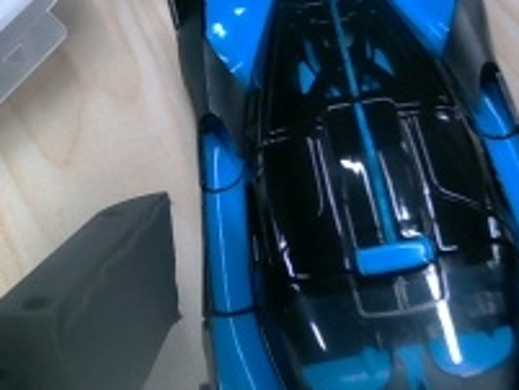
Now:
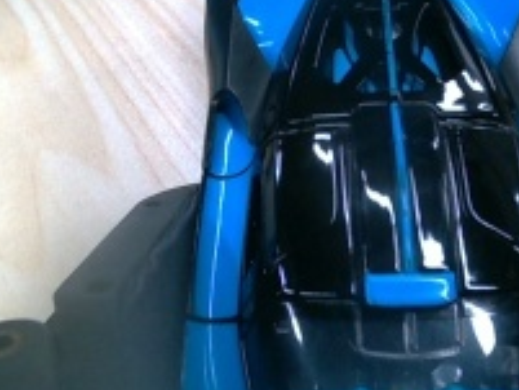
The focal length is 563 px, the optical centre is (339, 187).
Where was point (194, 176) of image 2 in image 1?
hidden
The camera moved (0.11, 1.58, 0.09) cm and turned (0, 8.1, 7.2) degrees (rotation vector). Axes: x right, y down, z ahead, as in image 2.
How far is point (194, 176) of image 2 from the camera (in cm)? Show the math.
Same point in image 1: hidden, so can't triangulate
Estimated depth: about 11.8 cm
